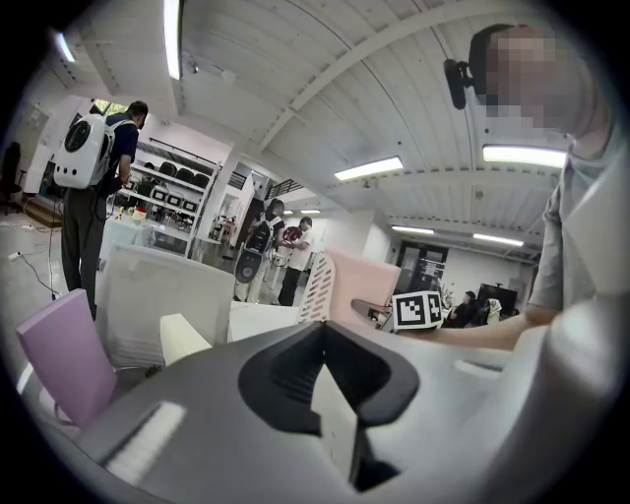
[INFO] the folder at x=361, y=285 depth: 37 cm.
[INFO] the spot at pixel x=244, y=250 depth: 188 cm.
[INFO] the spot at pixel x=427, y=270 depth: 437 cm.
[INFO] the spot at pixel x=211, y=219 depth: 250 cm.
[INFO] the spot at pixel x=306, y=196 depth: 470 cm.
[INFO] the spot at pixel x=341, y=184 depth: 355 cm.
